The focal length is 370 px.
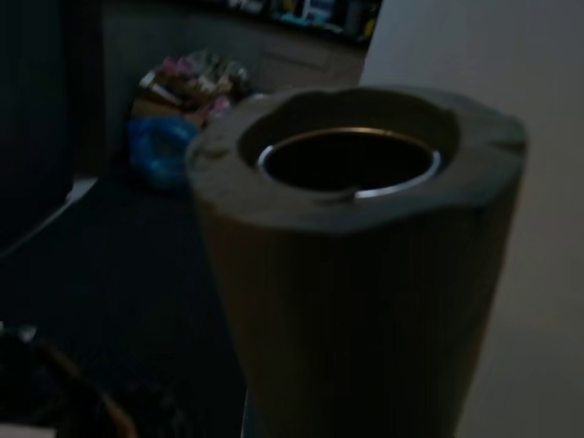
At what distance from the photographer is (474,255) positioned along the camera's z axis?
0.065 m

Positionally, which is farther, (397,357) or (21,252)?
(21,252)

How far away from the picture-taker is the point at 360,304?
64 millimetres

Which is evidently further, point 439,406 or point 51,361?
point 51,361

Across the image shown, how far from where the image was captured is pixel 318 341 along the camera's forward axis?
2.71 inches

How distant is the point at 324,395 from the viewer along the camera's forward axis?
0.250 feet

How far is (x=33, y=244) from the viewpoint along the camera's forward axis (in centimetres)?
114.0

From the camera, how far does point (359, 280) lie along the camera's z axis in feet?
0.204

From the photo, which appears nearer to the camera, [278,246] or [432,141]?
[278,246]

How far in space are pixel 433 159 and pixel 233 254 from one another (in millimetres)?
49

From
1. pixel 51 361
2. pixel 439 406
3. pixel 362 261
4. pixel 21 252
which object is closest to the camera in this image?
pixel 362 261

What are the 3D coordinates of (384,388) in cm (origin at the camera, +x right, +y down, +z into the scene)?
(1.8, 3.5, 7.5)

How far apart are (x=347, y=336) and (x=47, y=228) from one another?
140.9cm

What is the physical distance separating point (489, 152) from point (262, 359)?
0.061 m

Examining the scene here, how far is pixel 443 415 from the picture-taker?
0.087 m

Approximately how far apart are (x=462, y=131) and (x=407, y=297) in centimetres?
3.9

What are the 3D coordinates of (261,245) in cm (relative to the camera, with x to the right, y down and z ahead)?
(-0.5, 0.5, 6.2)

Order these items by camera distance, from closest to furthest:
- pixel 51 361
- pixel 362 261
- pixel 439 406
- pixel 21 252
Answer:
pixel 362 261 < pixel 439 406 < pixel 51 361 < pixel 21 252

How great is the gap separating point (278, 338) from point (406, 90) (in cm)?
6.4

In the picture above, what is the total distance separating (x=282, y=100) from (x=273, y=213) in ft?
0.140

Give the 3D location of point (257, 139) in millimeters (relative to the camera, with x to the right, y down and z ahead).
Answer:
(-9, -19, 90)

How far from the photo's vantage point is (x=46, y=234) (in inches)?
46.78

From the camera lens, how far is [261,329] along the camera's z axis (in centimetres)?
7.2
